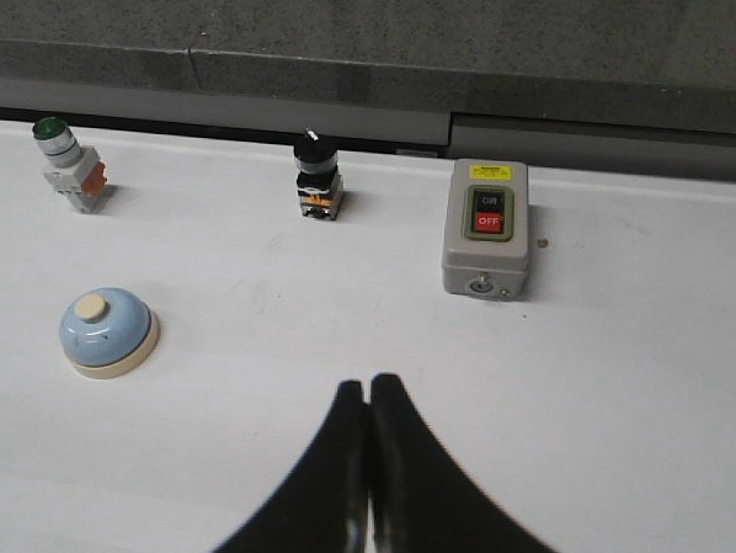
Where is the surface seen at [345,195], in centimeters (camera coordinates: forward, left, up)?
(52.3, 2.0, 7.0)

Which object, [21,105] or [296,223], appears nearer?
[296,223]

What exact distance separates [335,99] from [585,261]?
0.794ft

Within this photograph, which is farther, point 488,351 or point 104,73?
point 104,73

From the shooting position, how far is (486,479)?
1.202 feet

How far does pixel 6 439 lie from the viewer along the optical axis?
0.39m

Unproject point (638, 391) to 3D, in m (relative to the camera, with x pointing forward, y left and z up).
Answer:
(0.398, -0.175, -0.074)

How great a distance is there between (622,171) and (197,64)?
0.38 meters

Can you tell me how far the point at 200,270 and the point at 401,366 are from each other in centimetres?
17.9

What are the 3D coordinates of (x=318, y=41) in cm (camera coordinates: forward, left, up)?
(50.3, 4.2, 19.6)

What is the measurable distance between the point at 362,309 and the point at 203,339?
0.380ft

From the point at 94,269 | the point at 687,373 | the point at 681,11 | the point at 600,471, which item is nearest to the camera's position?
the point at 600,471

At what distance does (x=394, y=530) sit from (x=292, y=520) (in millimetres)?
12

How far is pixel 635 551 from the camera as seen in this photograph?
33.9 cm

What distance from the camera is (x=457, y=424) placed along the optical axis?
0.39 meters

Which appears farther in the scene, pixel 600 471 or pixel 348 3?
pixel 348 3

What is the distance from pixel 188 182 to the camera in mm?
540

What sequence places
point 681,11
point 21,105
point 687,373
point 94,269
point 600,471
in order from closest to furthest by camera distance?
point 600,471, point 687,373, point 94,269, point 681,11, point 21,105

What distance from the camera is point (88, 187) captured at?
50.3 centimetres

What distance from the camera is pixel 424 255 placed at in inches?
18.79

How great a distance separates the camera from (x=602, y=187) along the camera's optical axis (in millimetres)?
516

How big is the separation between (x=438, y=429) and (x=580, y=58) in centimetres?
30.5

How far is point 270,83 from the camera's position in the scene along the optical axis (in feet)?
1.67
